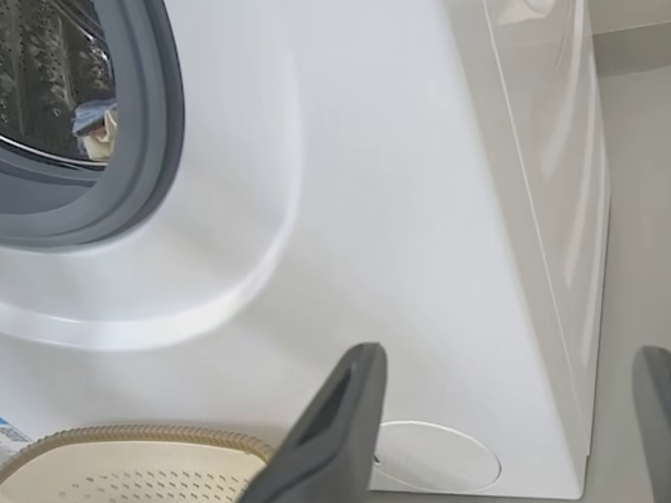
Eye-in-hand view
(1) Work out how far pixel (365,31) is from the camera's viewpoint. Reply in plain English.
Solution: Maybe 9.5 inches.
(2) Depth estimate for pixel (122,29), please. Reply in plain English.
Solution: Approximately 12.0 inches.
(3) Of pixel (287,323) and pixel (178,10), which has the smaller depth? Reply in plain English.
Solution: Pixel (178,10), by the look of it.
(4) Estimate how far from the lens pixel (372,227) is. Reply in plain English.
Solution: 12.3 inches.
